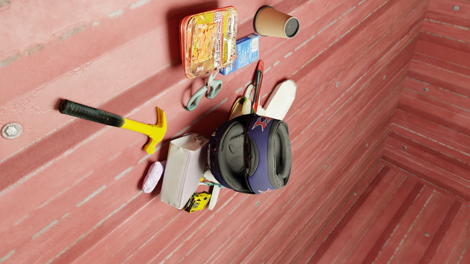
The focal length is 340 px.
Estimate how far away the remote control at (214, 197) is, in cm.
128.9
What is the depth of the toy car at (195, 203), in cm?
121.9
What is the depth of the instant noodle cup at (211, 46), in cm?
87.6
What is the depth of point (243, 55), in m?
1.03
